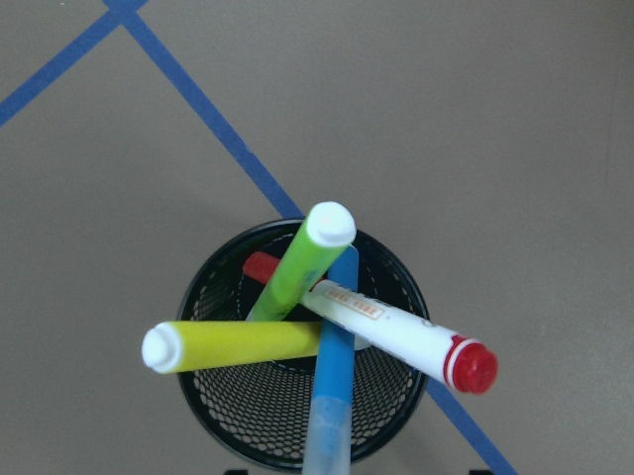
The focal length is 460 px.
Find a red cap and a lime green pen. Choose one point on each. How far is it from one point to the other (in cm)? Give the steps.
Red cap: pixel (474, 373), depth ≈ 12.5 cm
Lime green pen: pixel (327, 232), depth ≈ 13.7 cm
Gap across the image ≈ 5.6 cm
Depth gap = 13.7 - 12.5 = 1.2 cm
Distance = √(gap across the image² + depth gap²) = √(5.6² + 1.2²) = 5.7 cm
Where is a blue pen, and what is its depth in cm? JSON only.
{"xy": [327, 454], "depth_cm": 14.1}
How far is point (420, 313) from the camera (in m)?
0.159
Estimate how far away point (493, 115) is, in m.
0.254
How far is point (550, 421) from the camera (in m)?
0.256
